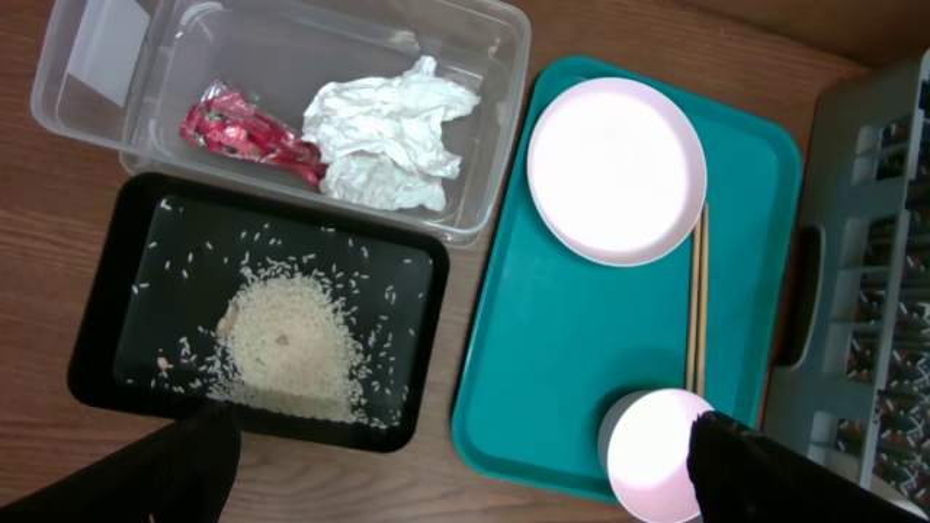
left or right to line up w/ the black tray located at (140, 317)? left
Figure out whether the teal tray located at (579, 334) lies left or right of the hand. right
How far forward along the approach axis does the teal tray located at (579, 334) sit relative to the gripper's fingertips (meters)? 0.315
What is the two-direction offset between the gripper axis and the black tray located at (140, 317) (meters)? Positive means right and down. [-0.278, 0.145]
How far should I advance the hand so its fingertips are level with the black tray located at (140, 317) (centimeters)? 26.6
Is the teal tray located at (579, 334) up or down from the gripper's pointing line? down
